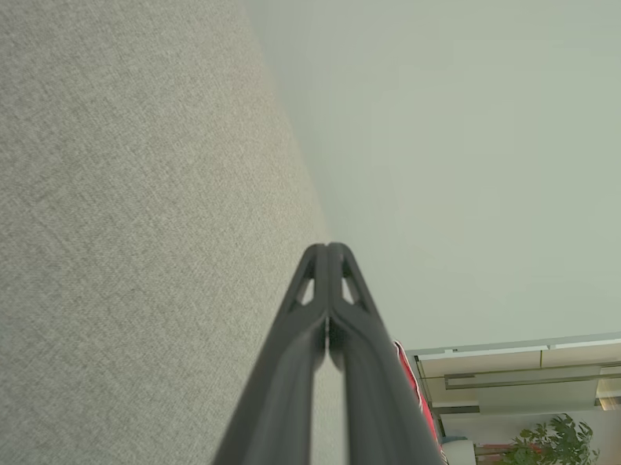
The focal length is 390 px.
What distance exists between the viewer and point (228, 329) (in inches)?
8.86

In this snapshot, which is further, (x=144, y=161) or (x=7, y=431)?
(x=144, y=161)

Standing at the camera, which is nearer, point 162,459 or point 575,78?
point 162,459

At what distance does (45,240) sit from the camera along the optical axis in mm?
137

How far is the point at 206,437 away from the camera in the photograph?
19.9 cm

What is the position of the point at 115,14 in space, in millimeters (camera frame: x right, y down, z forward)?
(-93, -105, 180)

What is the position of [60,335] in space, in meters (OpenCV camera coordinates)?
(-0.091, 0.037, 0.139)

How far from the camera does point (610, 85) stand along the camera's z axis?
22.58 inches

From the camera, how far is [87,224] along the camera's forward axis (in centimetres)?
15.2

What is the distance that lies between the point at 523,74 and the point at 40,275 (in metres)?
0.693

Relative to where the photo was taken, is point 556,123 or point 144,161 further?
point 556,123

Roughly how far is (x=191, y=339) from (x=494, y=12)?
2.067 feet

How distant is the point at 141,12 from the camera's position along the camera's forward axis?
0.198m

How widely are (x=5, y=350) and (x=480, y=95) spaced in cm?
69.3

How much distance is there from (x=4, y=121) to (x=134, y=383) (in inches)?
4.46

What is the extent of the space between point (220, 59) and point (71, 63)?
13.0 cm

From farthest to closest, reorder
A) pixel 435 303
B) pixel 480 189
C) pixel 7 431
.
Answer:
pixel 435 303
pixel 480 189
pixel 7 431

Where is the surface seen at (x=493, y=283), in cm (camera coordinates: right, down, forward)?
(40.9, 11.1, 83.4)

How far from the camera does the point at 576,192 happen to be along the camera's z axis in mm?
682

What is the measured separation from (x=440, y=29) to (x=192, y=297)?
0.588 m

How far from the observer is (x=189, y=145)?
0.710 ft

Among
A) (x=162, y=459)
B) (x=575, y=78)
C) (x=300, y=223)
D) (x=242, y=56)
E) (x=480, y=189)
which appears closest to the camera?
(x=162, y=459)

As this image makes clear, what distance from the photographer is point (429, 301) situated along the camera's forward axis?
891 millimetres
